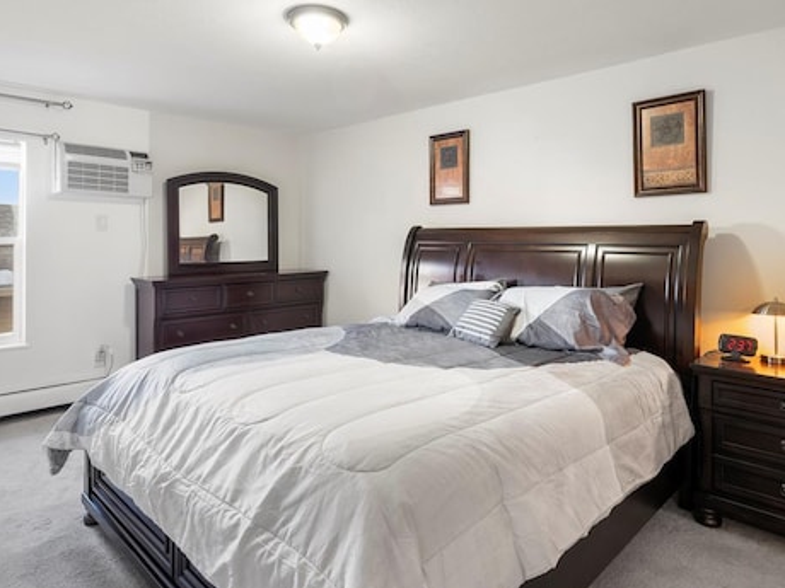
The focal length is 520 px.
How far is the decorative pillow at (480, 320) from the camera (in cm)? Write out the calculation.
Edge pixels: (461, 314), (510, 330)
Physical size ≈ 27.7 cm
Apparent size = √((510 - 461)² + (330 - 314)²) = 52 px
Depth = focal length · physical size / apparent size = 520 · 27.7 / 52 = 277.0 cm
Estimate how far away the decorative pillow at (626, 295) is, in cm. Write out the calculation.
Edge pixels: (602, 287), (643, 287)
Physical size ≈ 21.9 cm
Apparent size = 643 - 602 = 41 px
Depth = focal length · physical size / apparent size = 520 · 21.9 / 41 = 277.8 cm
